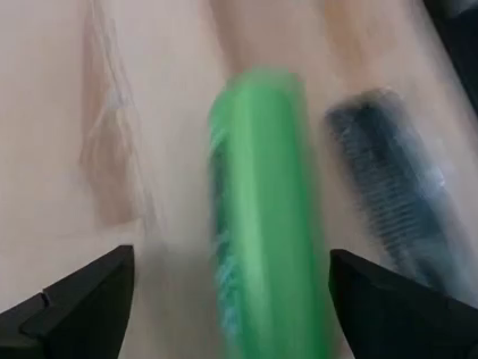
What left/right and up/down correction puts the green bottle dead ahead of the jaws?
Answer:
right by 0.01 m and up by 0.02 m
